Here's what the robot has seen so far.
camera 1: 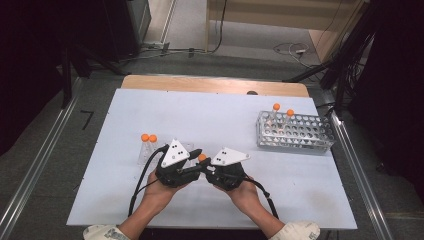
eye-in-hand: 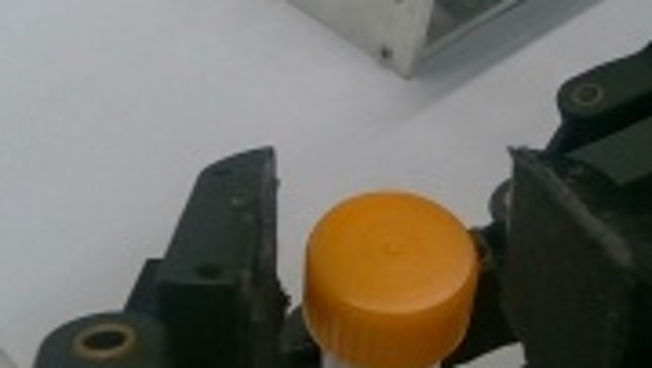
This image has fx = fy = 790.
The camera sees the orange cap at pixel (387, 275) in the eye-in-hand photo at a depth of 9 centimetres.
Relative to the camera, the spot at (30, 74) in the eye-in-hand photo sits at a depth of 32 centimetres.
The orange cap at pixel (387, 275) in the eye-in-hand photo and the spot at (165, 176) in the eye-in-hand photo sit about 21 centimetres from each other.
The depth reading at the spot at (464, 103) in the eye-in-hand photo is 34 centimetres.
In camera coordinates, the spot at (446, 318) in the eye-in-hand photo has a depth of 9 centimetres.
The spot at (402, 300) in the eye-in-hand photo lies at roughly 9 centimetres from the camera.
